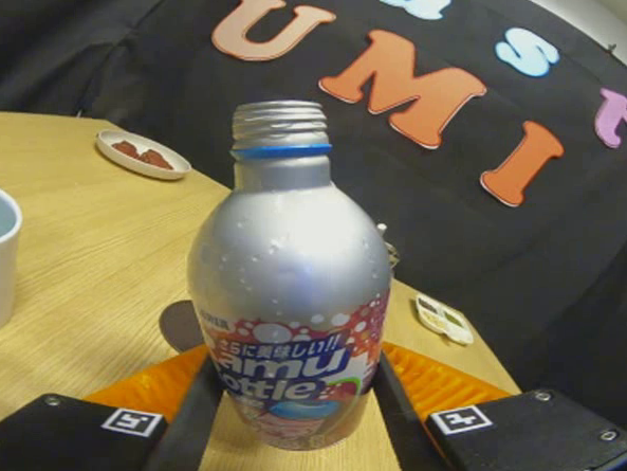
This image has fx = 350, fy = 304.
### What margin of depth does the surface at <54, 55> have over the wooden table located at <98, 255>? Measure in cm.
About 23.0 cm

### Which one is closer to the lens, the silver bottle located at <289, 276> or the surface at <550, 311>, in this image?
The silver bottle located at <289, 276>

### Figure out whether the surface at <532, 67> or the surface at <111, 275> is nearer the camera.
The surface at <111, 275>

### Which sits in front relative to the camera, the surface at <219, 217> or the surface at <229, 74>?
The surface at <219, 217>

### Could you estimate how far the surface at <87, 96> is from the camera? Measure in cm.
About 68.5 cm

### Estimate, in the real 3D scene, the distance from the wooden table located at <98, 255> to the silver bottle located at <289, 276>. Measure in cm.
About 30.1 cm

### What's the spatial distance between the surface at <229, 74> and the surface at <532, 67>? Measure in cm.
About 80.7 cm

